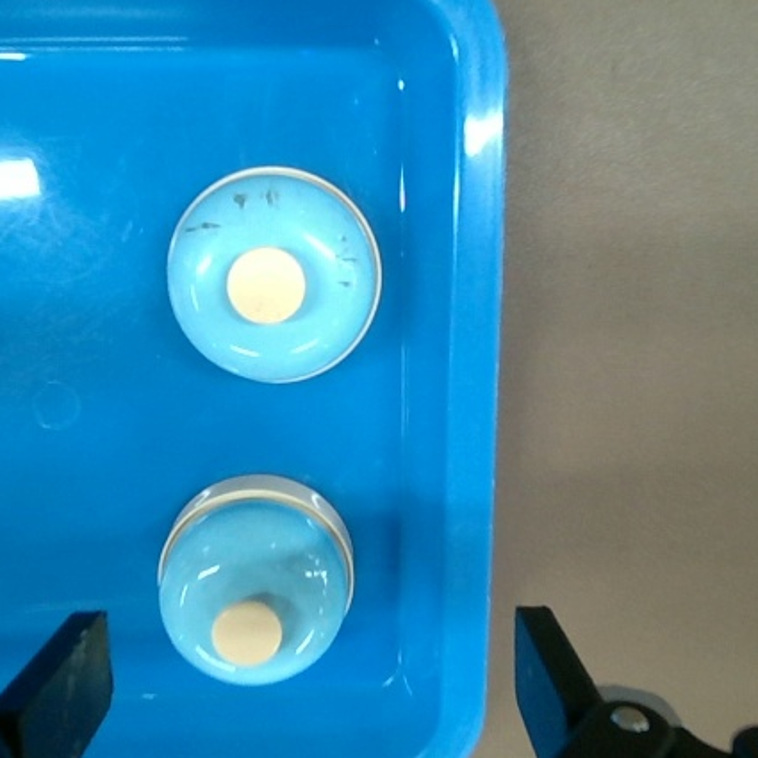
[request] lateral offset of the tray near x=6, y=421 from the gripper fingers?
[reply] Roughly 0.103 m to the left for the tray near x=6, y=421.
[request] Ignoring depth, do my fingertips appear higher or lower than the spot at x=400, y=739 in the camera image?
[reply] The fingertips are higher in the camera image.
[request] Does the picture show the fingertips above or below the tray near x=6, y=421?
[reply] The fingertips appear below the tray near x=6, y=421 in the picture.
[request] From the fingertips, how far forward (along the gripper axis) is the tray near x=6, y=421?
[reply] 0.066 m ahead.
